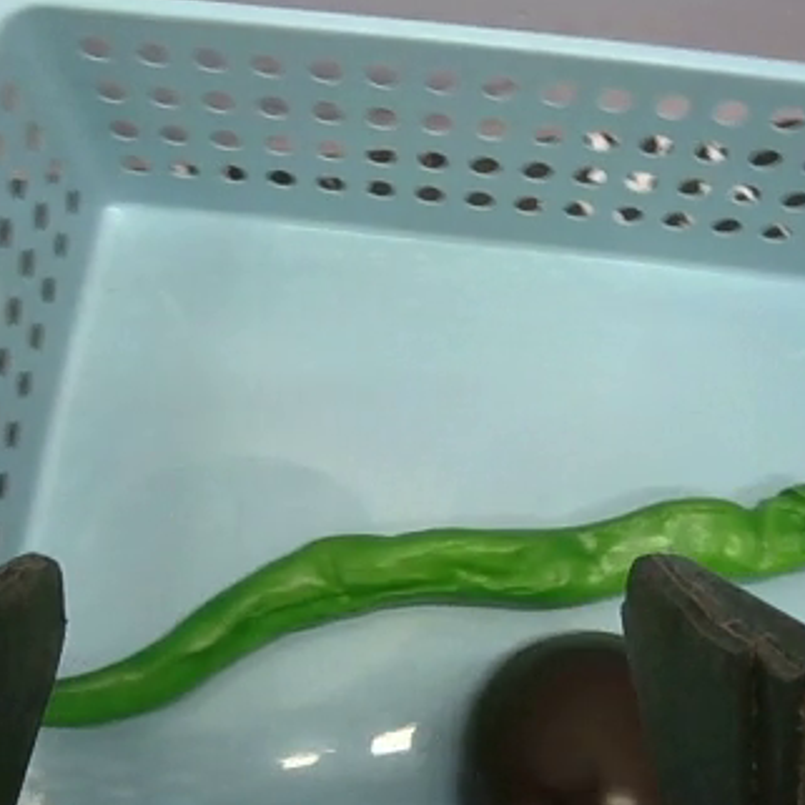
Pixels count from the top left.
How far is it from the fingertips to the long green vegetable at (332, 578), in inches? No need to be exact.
4 inches
